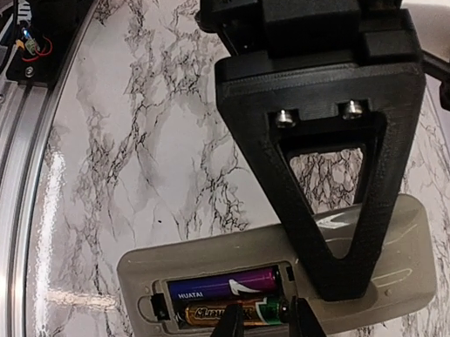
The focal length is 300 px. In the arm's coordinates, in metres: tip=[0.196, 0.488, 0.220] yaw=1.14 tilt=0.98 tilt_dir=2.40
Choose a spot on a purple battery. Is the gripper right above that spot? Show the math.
Purple battery: pixel (258, 281)
Going straight down, the gripper lands at: (257, 311)
Offset right in the image ≈ 0.000 m
Offset up in the image ≈ 0.011 m
Image right, in the arm's axes = (cos(yaw), sin(yaw)) = (cos(1.14), sin(1.14)) = (0.418, 0.909)
Image up, in the arm's axes = (-sin(yaw), cos(yaw)) = (-0.909, 0.418)
Move = offset right × image right + offset up × image up = 0.000 × (0.418, 0.909) + 0.011 × (-0.909, 0.418) = (-0.010, 0.005) m
Target = tip + move = (0.196, 0.488) + (-0.010, 0.005) = (0.186, 0.493) m
Distance to move = √((-0.010)² + 0.005²) = 0.011 m
Lined up (within 0.02 m)? 0.011 < 0.02, so yes
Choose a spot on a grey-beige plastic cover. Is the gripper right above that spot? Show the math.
Grey-beige plastic cover: pixel (401, 288)
Going straight down, the gripper lands at: (257, 311)
Offset right in the image ≈ 0.043 m
Offset up in the image ≈ 0.004 m
Image right, in the arm's axes = (cos(yaw), sin(yaw)) = (cos(1.14), sin(1.14)) = (0.418, 0.909)
Image up, in the arm's axes = (-sin(yaw), cos(yaw)) = (-0.909, 0.418)
Move = offset right × image right + offset up × image up = 0.043 × (0.418, 0.909) + 0.004 × (-0.909, 0.418) = (0.014, 0.041) m
Target = tip + move = (0.196, 0.488) + (0.014, 0.041) = (0.210, 0.529) m
Distance to move = √(0.014² + 0.041²) = 0.043 m
Lined up (within 0.02 m)? 0.043 ≥ 0.02, so no
